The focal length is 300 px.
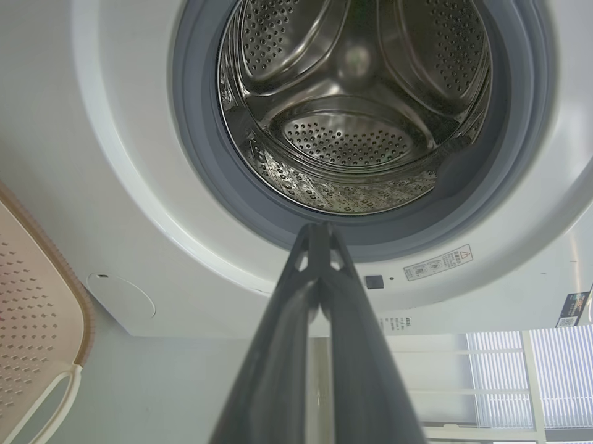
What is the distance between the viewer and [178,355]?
28.55 inches

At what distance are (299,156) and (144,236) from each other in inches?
17.03

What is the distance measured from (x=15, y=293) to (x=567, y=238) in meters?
0.624

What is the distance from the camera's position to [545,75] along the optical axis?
222 mm

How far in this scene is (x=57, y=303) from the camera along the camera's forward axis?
1.251 ft

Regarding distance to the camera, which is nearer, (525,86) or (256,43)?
(525,86)

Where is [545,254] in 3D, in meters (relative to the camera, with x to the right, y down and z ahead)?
(0.265, 0.036, 0.298)

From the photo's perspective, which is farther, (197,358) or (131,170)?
(197,358)

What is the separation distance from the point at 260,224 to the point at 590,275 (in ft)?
1.245

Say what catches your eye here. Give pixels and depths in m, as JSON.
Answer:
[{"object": "drum", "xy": [357, 105], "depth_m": 0.644}]

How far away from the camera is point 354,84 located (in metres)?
0.615

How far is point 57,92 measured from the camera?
303 mm

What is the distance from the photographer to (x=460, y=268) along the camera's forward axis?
0.353m

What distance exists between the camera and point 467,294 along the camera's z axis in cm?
35.1

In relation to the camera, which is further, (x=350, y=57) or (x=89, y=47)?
(x=350, y=57)

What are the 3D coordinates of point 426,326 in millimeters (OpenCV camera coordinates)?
(175, 142, 401)

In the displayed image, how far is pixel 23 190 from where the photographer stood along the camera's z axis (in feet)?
1.308

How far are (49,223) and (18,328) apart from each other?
13.5 centimetres
